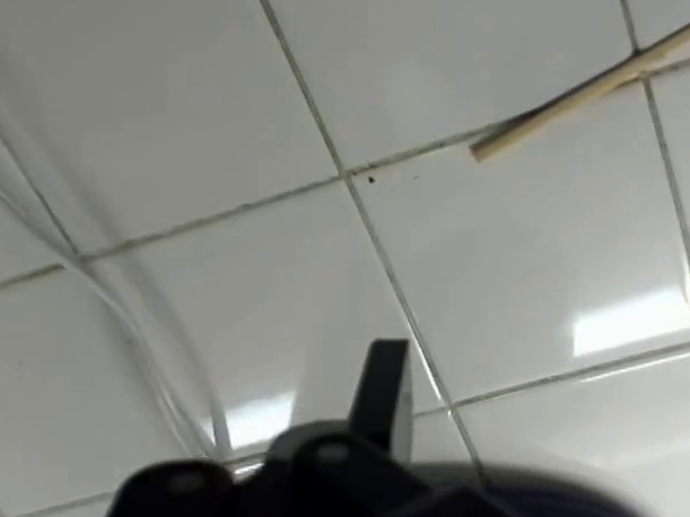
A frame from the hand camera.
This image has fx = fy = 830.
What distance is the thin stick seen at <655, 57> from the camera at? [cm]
26.2cm
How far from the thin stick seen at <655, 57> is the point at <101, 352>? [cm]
24.8cm
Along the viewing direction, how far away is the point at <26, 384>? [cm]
37.8cm
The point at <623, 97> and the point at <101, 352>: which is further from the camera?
The point at <101, 352>
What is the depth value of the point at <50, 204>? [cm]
33.3cm
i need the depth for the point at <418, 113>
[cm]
28.8cm
